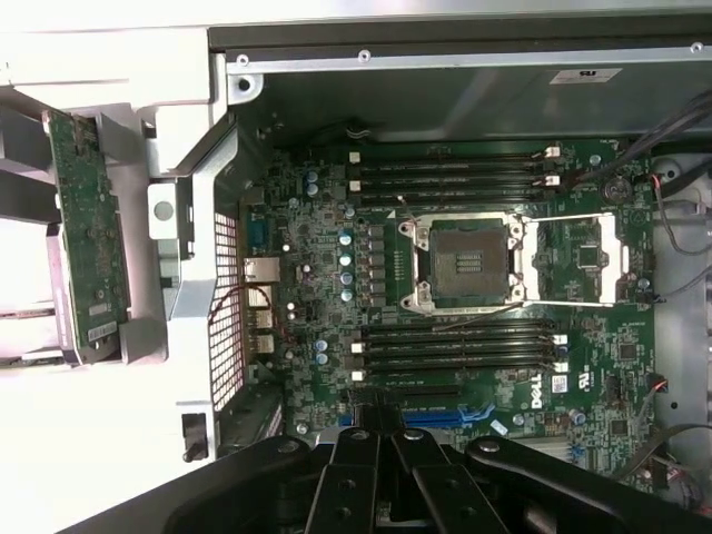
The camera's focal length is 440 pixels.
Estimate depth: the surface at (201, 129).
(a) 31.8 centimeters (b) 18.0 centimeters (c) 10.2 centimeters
(b)
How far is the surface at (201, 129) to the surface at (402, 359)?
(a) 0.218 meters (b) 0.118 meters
(a)
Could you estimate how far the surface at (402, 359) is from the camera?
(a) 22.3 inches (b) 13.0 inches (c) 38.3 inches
(b)
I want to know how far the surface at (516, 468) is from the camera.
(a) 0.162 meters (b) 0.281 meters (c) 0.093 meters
(c)
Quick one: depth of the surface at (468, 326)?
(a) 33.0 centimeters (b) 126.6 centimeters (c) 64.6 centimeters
(a)
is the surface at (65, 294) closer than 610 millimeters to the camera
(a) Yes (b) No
(a)
